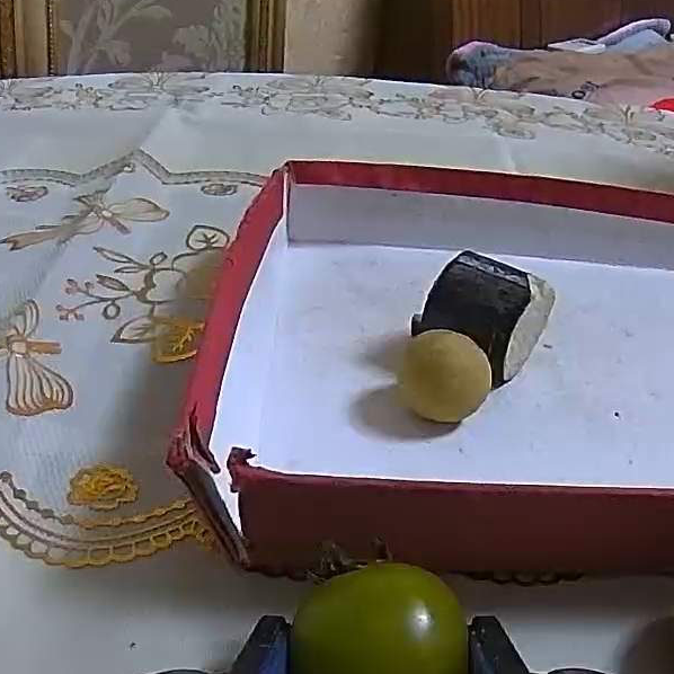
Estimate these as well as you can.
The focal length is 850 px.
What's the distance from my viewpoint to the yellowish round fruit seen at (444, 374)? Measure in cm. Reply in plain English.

Relative to the camera, the yellowish round fruit seen at (444, 374) sits at a depth of 23.5 centimetres.

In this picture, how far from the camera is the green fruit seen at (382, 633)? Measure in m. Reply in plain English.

The green fruit seen at (382, 633) lies at roughly 0.135 metres from the camera.

